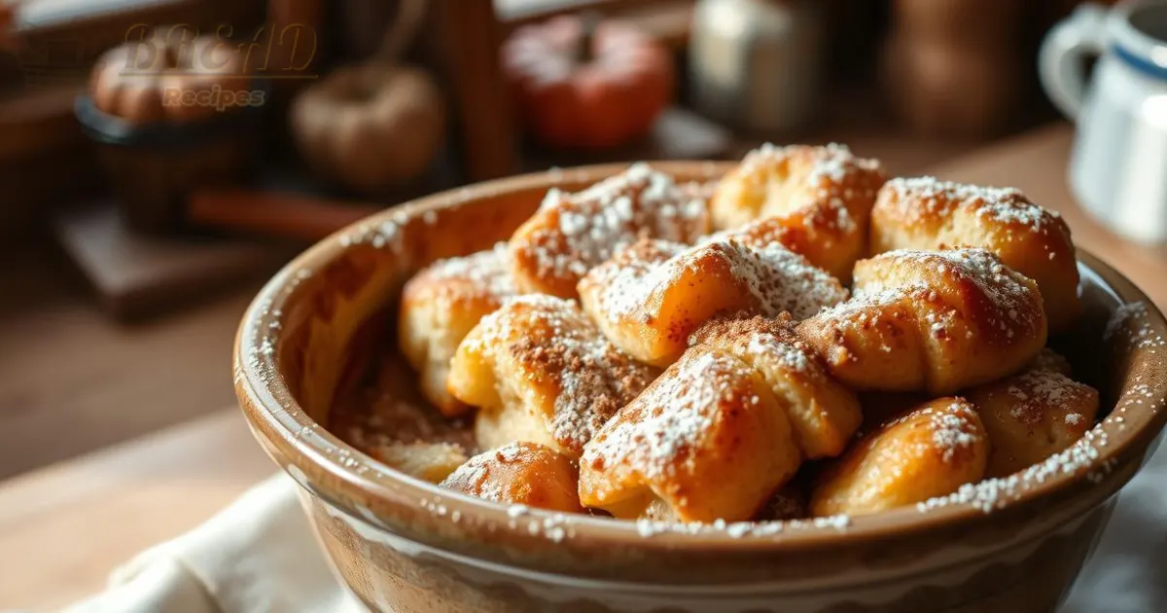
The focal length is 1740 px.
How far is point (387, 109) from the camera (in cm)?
79.6
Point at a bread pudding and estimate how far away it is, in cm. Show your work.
Location: (743, 349)
Edge pixels: (340, 414), (1076, 314)
Span in the image = √((1076 − 340)² + (414 − 314)²) = 743 px
Real span ≈ 17.0 cm
Depth = focal length × real span / span in the image = 1740 × 17.0 / 743 = 39.8 cm
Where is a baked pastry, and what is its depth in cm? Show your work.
Location: (695, 292)
Edge pixels: (583, 304), (833, 278)
Span in the image = √((833 − 583)² + (304 − 278)²) = 251 px
Real span ≈ 5.8 cm
Depth = focal length × real span / span in the image = 1740 × 5.8 / 251 = 40.2 cm
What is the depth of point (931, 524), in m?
0.348
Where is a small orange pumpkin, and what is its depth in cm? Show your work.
Location: (587, 81)
Edge pixels: (503, 69), (672, 92)
Span in the image = √((672 − 503)² + (92 − 69)²) = 171 px
Real span ≈ 9.0 cm
Depth = focal length × real span / span in the image = 1740 × 9.0 / 171 = 91.6 cm
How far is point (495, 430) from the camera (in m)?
0.431
